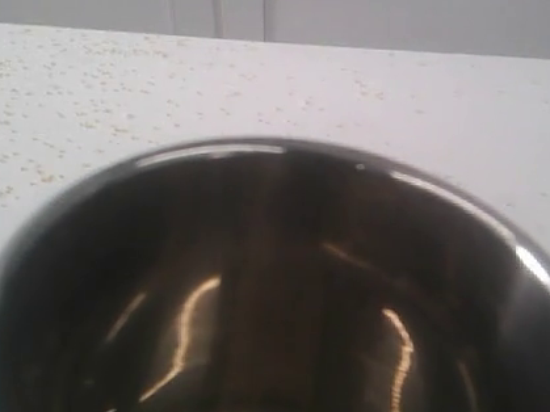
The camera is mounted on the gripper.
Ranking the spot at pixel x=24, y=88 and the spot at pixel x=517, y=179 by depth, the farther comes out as the spot at pixel x=24, y=88.
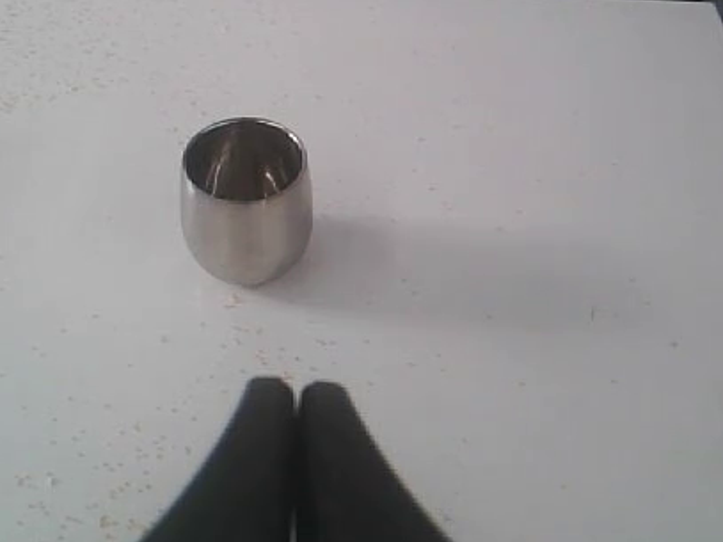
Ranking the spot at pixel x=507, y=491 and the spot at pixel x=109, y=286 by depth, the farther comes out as the spot at pixel x=109, y=286.
